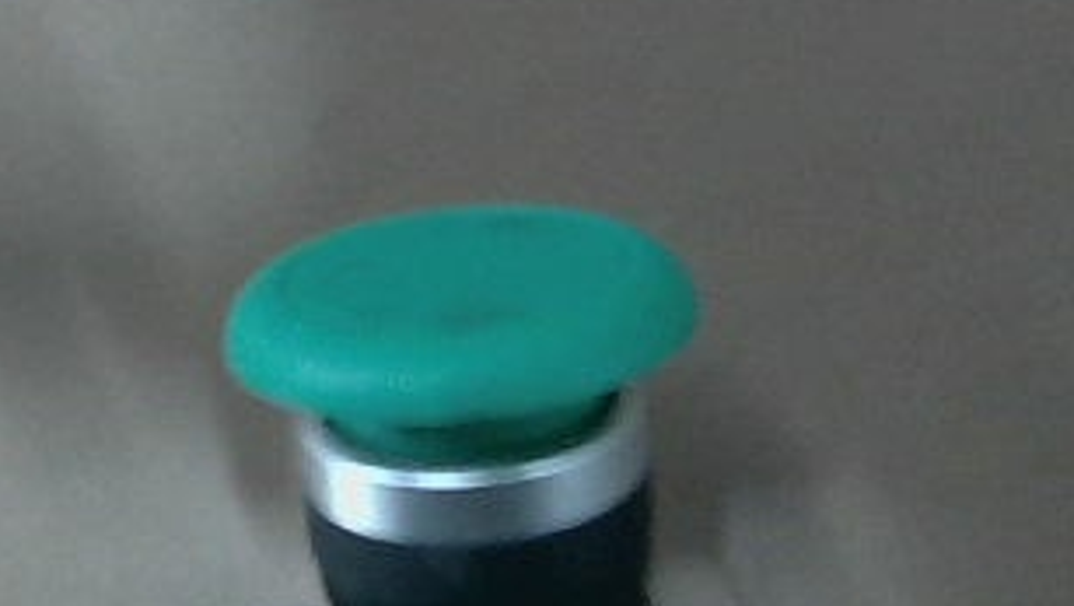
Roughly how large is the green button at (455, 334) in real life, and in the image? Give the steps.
Actual size ~ 4.0 cm
Edges: (225, 334), (690, 334)
Size in the image = 690 - 225 = 465 px
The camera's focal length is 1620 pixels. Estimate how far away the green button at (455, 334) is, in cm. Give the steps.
Distance from the camera = focal length * actual size / size in the image = 1620 * 4.0 / 465 = 13.9 cm
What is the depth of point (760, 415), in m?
0.187
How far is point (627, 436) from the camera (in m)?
0.138
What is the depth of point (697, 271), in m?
0.185
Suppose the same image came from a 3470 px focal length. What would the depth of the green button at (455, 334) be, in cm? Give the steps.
Distance from the camera = focal length * actual size / size in the image = 3470 * 4.0 / 465 = 29.8 cm
